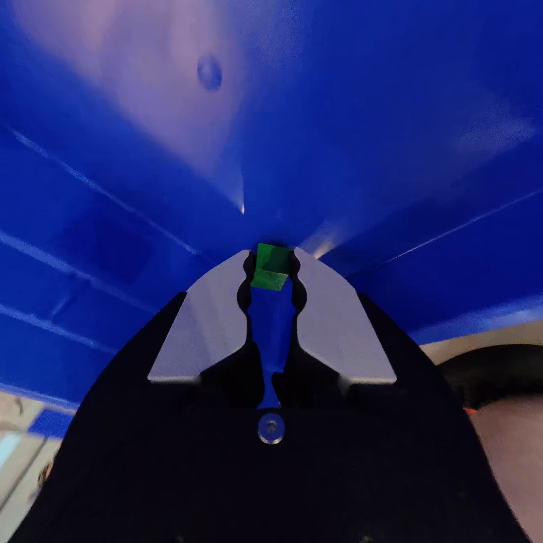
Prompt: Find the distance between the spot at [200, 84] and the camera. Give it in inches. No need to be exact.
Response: Approximately 4 inches.

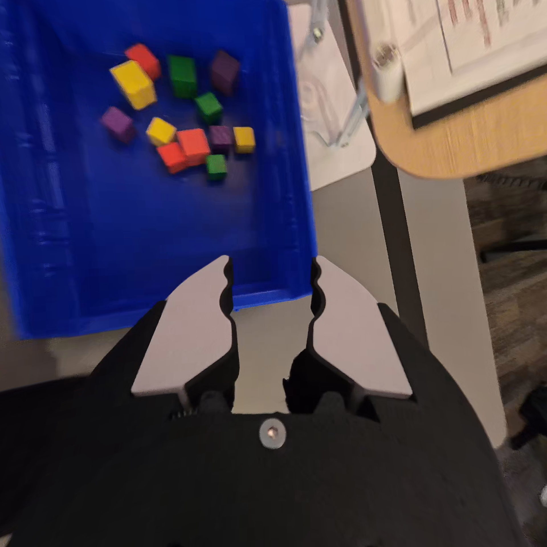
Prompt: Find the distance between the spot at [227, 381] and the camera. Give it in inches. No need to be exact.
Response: Approximately 3 inches.

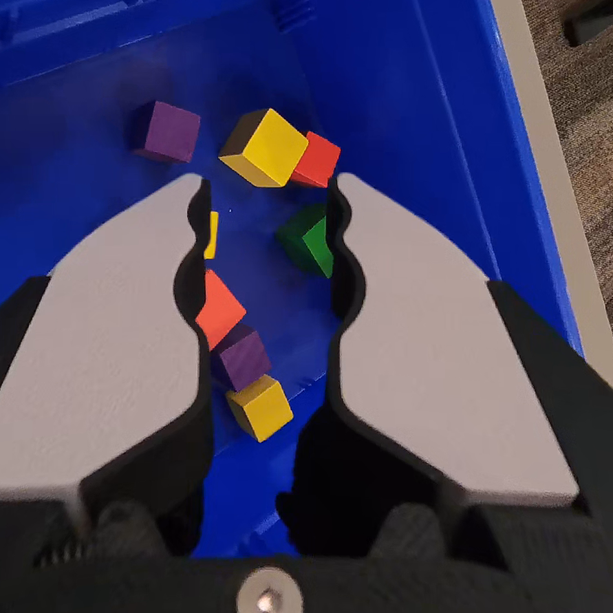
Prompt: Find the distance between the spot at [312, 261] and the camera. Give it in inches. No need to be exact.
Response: Approximately 10 inches.

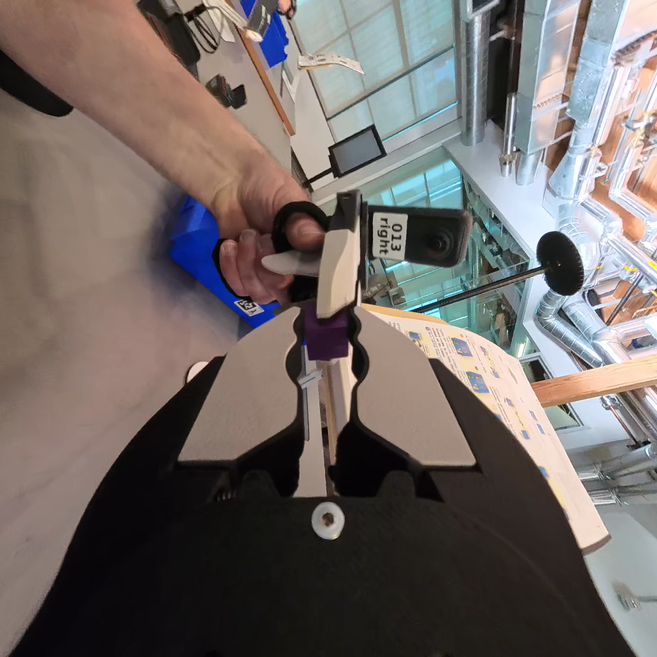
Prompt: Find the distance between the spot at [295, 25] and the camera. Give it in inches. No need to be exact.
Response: Approximately 143 inches.

